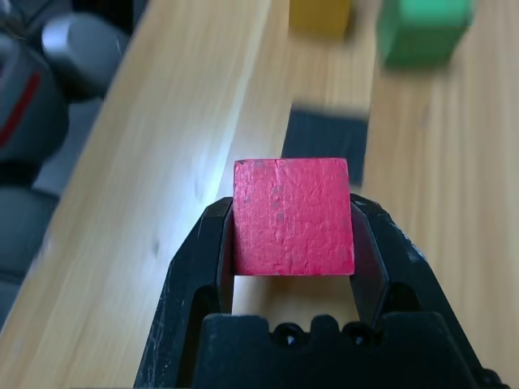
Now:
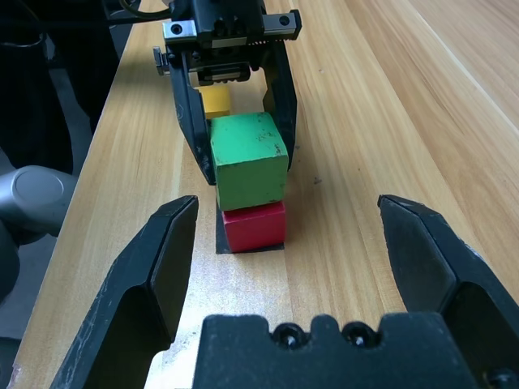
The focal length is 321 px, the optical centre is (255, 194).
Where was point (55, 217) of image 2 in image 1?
[106, 80]
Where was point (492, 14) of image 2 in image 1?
out of view
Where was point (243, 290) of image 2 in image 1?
hidden
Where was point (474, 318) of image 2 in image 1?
on the gripper
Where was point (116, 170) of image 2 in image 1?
[177, 39]
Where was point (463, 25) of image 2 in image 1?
out of view
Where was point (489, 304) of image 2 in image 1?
on the gripper
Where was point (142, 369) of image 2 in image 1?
on the gripper
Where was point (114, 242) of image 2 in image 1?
[163, 128]
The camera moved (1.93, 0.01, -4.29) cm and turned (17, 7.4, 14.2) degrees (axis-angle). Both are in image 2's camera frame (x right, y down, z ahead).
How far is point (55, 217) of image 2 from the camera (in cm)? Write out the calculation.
Same point in image 1: (106, 80)
Lens distortion: small
Without the rotation = (106, 80) rotated by (-17, -7.4, -14.2) degrees = (47, 220)
Parallax in x = 47 - 55 = -8 px, too small to triangulate
Estimated depth ≈ 44.2 cm
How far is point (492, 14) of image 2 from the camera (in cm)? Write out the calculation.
Same point in image 1: out of view, so can't triangulate
Estimated depth ≈ 42.8 cm
